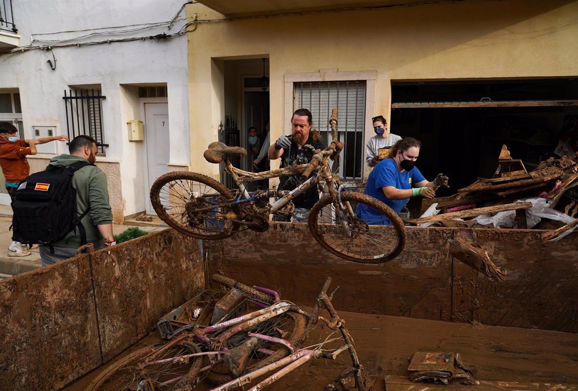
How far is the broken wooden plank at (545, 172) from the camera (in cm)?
436.3
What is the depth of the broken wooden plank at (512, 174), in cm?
466.8
